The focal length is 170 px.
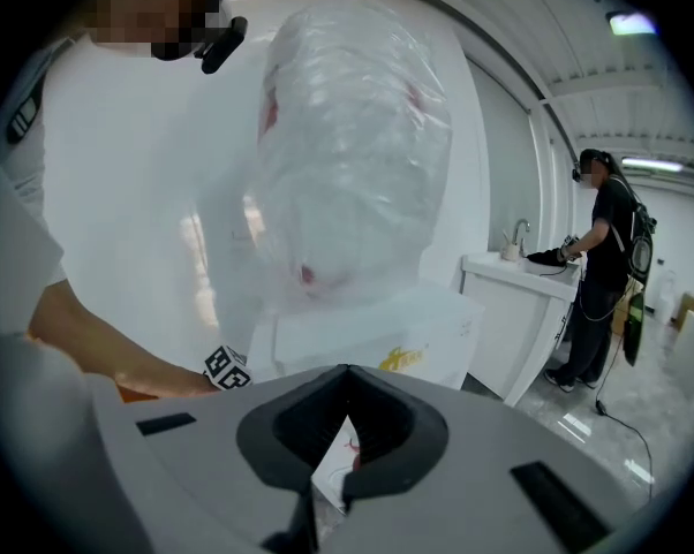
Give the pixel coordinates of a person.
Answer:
[603,272]

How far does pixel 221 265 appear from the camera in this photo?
47.5cm

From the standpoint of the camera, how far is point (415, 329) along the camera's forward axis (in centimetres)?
15.9

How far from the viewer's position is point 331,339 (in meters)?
0.156

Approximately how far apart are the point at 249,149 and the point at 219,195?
0.547 ft

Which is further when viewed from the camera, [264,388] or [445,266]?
[445,266]

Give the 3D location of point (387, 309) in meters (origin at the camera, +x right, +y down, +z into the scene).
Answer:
(0.049, 0.039, 0.204)

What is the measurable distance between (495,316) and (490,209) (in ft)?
2.009

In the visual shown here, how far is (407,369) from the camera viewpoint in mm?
165

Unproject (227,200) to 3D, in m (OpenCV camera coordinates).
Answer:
(-0.360, -0.228, 0.446)

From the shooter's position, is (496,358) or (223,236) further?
(496,358)

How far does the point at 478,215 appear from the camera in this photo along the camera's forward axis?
0.703 meters

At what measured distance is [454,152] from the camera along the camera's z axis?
59.7cm

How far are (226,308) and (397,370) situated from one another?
21.58 inches

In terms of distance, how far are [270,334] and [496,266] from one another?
32.71 inches

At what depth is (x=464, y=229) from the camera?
68.9 centimetres

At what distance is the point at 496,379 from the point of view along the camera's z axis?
56.4 cm

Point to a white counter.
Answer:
(517, 318)

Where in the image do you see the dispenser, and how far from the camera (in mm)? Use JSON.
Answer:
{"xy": [367, 329], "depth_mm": 164}

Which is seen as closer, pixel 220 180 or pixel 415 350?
pixel 415 350
